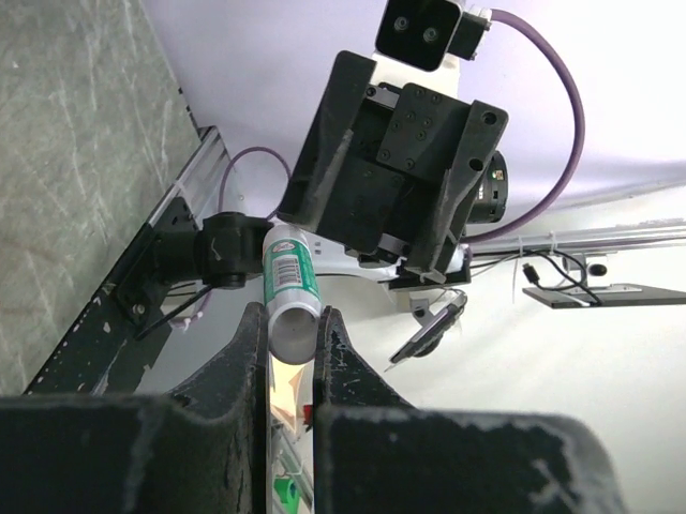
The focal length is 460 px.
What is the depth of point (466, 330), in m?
1.326
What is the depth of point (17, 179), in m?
0.408
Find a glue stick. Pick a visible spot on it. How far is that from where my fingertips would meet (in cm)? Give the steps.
Where the fingertips would meet: at (302, 314), depth ~ 14.9 cm
Glue stick: at (289, 277), depth ~ 15.5 cm
Forward = object depth - fingertip depth = 15.5 - 14.9 = 0.6 cm
Right of the fingertips ~ -0.4 cm
Down from the fingertips ~ -1.1 cm
Total distance = sqrt(forward**2 + right**2 + down**2) = sqrt(0.6**2 + (-0.4)**2 + (-1.1)**2) = 1.3 cm
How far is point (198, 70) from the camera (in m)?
0.722
